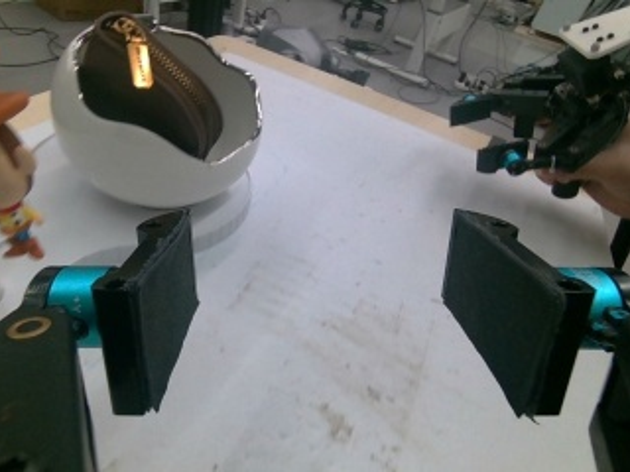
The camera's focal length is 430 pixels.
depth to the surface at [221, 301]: 26.4 centimetres
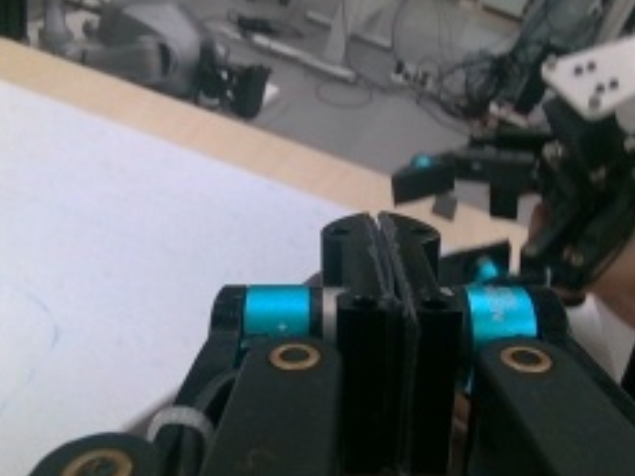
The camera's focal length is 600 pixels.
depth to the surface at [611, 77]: 27.7 centimetres
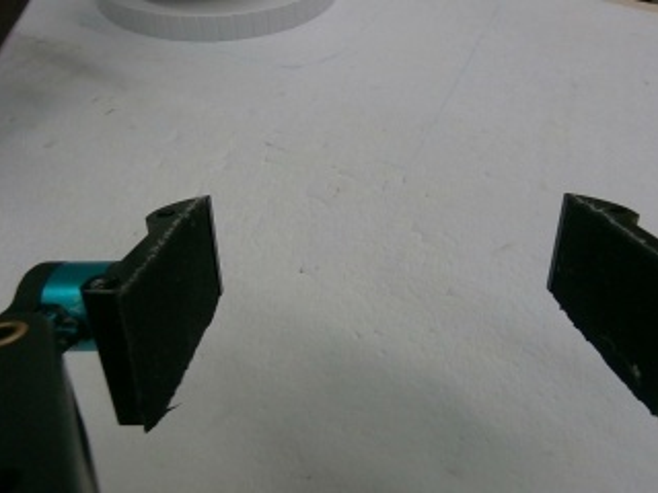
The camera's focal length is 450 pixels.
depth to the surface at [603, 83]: 24.7 centimetres
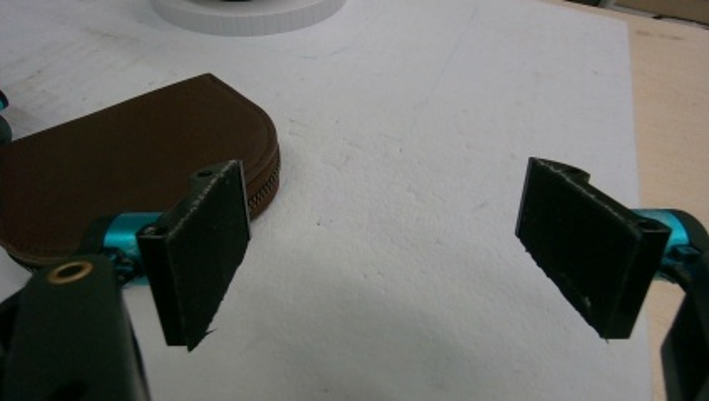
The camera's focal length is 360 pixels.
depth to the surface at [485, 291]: 14.4 centimetres
